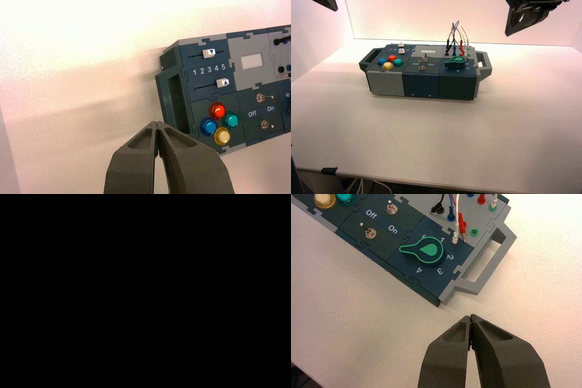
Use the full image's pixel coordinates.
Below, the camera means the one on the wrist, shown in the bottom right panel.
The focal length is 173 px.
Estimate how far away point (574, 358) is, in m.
0.338
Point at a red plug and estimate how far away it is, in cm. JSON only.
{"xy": [461, 222], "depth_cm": 27.1}
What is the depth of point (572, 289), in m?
0.362
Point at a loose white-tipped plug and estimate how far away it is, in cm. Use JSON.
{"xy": [455, 238], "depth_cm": 25.4}
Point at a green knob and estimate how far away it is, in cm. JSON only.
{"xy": [426, 250], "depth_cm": 25.1}
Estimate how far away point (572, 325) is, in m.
0.349
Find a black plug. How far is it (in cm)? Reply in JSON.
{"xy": [438, 209], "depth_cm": 28.3}
